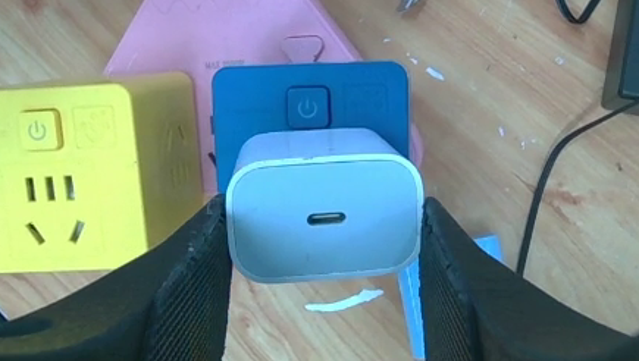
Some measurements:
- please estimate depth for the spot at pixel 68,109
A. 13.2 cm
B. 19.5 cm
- B
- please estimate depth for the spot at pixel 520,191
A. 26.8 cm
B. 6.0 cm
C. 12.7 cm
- A
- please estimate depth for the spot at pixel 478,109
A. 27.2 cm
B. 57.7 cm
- A
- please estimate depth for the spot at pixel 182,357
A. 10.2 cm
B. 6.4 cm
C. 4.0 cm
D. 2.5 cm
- A
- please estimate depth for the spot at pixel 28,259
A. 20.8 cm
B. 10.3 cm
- A
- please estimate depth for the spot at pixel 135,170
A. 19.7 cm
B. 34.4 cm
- A
